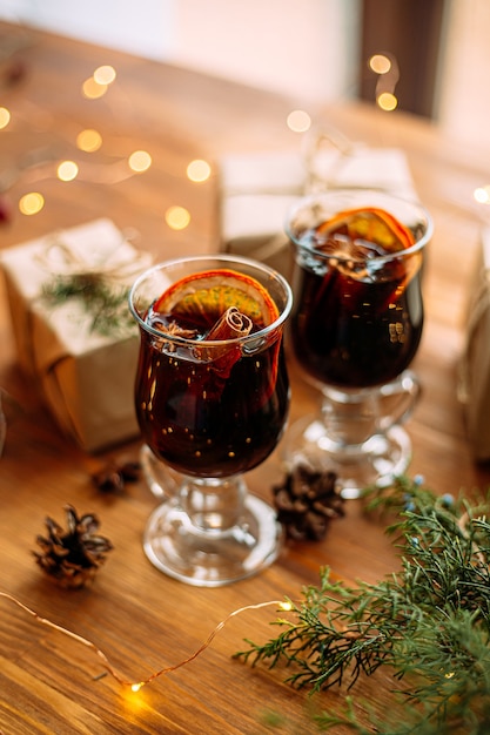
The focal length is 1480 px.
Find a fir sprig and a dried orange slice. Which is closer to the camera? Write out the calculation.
Fir sprig: pixel (93, 301), depth ≈ 82.3 cm
Dried orange slice: pixel (217, 297), depth ≈ 71.6 cm
Compare the depths: 71.6 < 82.3
Answer: dried orange slice
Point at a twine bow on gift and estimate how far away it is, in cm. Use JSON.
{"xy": [93, 278], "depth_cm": 83.3}
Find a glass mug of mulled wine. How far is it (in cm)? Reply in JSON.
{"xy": [209, 412], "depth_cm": 70.0}
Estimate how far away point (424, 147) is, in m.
1.054
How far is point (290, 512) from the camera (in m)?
0.769
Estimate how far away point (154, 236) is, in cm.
96.8
